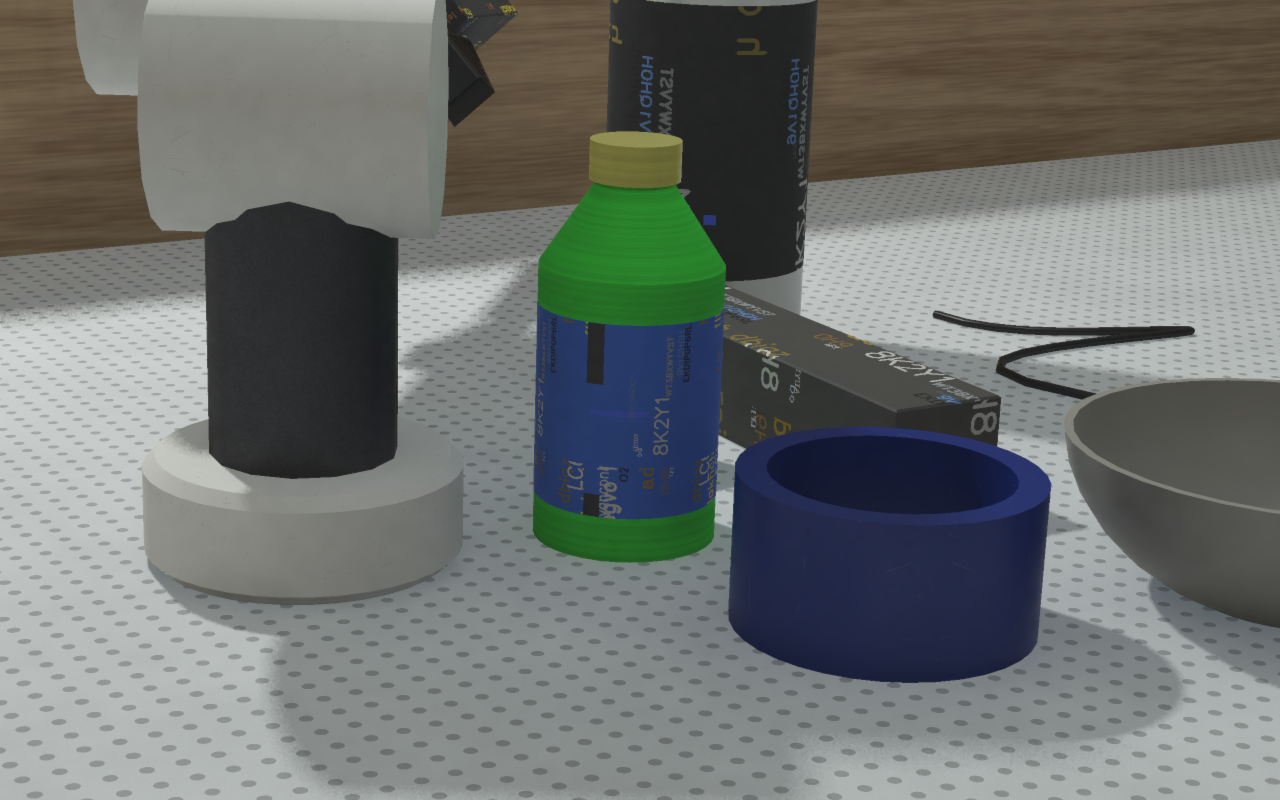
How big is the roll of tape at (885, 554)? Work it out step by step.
Physical size ≈ 9.2 cm
Edges: (731, 545), (1043, 564)
Apparent size = sqrt((1043 - 731)^2 + (564 - 545)^2) = 313 px
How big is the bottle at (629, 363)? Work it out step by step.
Physical size ≈ 13.9 cm
Edges: (624, 562), (635, 132)
Apparent size = sqrt((635 - 624)^2 + (562 - 132)^2) = 430 px
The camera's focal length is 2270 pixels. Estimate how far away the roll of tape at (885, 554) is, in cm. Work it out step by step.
Distance from the camera = focal length * physical size / apparent size = 2270 * 9.2 / 313 = 66.7 cm
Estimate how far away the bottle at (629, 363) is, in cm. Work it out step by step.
Distance from the camera = focal length * physical size / apparent size = 2270 * 13.9 / 430 = 73.4 cm
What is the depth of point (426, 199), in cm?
67.6
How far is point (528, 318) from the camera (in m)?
1.05
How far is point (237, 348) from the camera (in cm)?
69.7
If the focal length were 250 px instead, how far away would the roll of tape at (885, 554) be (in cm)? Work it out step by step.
Distance from the camera = focal length * physical size / apparent size = 250 * 9.2 / 313 = 7.3 cm
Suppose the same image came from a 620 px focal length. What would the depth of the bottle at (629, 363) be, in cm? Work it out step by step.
Distance from the camera = focal length * physical size / apparent size = 620 * 13.9 / 430 = 20.0 cm
